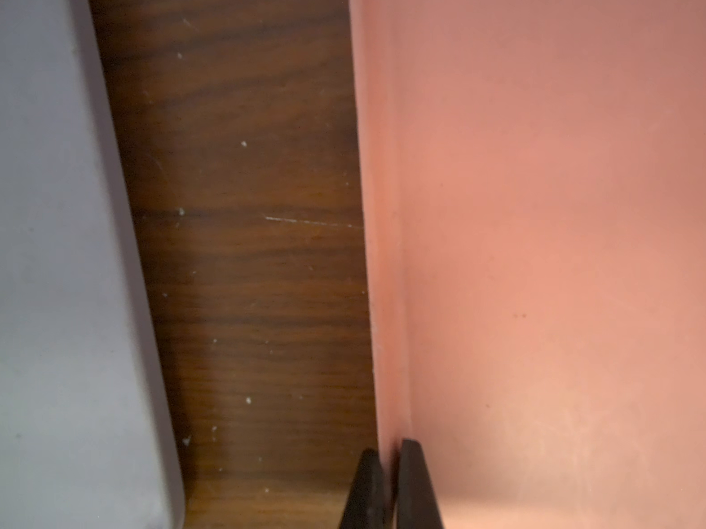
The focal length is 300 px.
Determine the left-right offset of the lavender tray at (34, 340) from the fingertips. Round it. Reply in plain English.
About 5 in to the left.
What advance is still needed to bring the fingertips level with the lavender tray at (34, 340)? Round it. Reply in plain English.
1 in along the approach axis.
